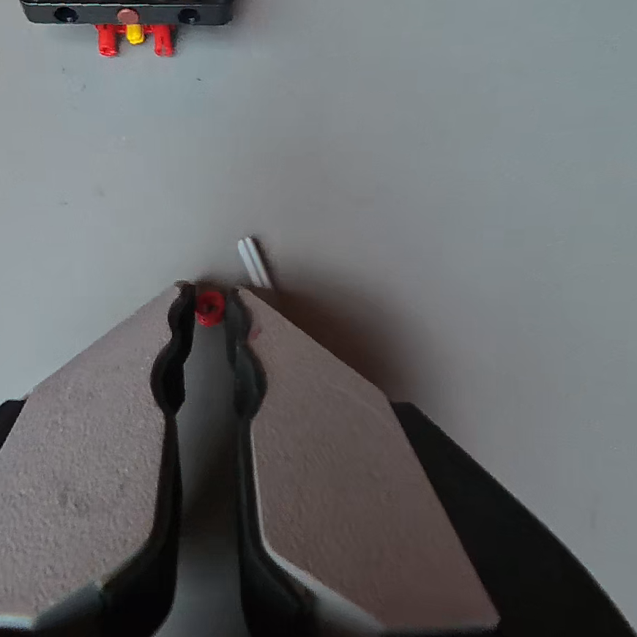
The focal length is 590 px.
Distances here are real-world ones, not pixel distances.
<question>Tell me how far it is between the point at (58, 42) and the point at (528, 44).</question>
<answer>Approximately 5.6 inches.</answer>
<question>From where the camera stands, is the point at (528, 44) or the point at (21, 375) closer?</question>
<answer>The point at (21, 375).</answer>
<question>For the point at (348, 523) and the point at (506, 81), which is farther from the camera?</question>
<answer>The point at (506, 81).</answer>
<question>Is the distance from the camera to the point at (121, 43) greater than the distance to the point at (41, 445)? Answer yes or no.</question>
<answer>Yes.</answer>
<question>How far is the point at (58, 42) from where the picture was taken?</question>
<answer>Approximately 6.6 inches.</answer>
